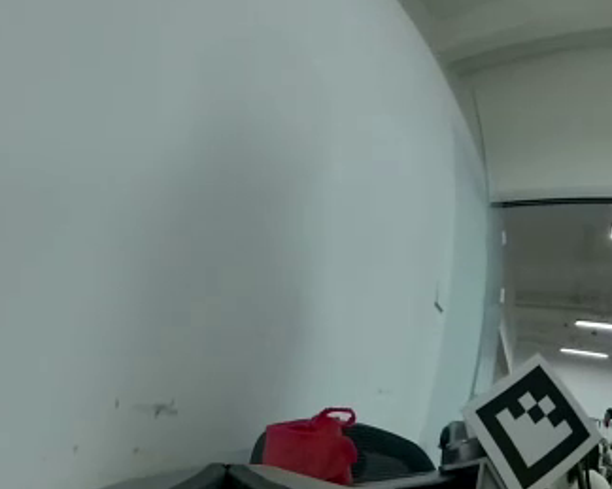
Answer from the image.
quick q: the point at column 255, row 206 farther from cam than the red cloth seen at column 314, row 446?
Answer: Yes.
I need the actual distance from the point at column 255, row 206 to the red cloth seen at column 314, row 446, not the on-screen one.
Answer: 28.0 centimetres
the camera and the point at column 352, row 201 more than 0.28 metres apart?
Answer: Yes.
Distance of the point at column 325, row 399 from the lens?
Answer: Looks like 42.2 centimetres.
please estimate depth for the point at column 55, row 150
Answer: Around 19.7 centimetres.
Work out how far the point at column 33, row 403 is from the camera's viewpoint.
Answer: Somewhere near 13.6 centimetres.
